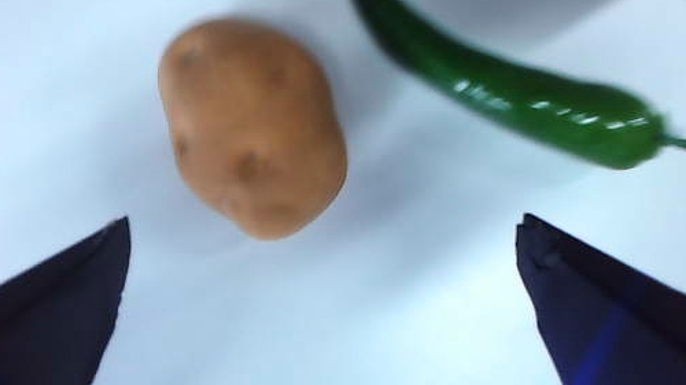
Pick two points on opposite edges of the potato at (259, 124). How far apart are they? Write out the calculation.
Real size ≈ 5.7 cm
Opposite edges: (175, 148), (332, 105)
Size in pixels = √((332 − 175)² + (148 − 105)²) = 163 px
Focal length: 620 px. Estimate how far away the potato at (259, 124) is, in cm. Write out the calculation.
Depth = focal length × real size / size in pixels = 620 × 5.7 / 163 = 21.7 cm
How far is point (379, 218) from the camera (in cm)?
26.6
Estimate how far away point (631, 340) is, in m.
0.08
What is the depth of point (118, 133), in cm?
27.9
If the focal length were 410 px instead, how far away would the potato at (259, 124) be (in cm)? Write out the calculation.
Depth = focal length × real size / size in pixels = 410 × 5.7 / 163 = 14.3 cm
